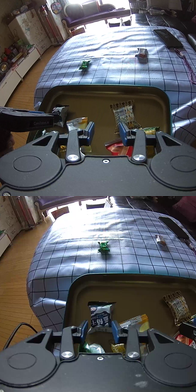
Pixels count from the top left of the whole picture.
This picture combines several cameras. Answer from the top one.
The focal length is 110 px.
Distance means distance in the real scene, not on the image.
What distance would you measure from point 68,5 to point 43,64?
1.742 meters

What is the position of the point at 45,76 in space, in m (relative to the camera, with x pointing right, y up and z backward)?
(-0.222, 0.089, -0.432)

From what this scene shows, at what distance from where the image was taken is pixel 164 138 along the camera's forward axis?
72 millimetres

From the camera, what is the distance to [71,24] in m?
2.275

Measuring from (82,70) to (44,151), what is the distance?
13.46 inches

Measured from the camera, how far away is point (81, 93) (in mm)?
293

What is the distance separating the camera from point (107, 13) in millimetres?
2037

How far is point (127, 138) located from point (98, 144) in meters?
0.130

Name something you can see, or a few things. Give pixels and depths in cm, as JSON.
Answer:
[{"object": "white cabinet", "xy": [15, 71], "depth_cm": 165.3}, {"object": "black phone", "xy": [167, 38], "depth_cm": 34.9}, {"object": "small red-and-white bar", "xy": [141, 53], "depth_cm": 32.5}, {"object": "brown patterned packet", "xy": [124, 115], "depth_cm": 20.8}, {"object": "purple lanyard", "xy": [188, 68], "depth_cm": 25.1}]

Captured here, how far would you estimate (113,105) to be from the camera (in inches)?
9.40

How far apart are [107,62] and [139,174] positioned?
0.357 meters

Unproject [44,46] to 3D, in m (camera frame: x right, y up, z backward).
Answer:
(-1.376, 1.278, -2.405)

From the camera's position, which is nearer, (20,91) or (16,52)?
(20,91)

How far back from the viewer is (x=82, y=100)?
0.283m

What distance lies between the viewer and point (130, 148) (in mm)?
175

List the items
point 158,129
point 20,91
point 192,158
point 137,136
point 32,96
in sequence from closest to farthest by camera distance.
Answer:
point 192,158 < point 137,136 < point 158,129 < point 32,96 < point 20,91

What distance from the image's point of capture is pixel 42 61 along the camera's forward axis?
6.957 ft

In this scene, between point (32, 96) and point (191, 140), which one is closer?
point (191, 140)
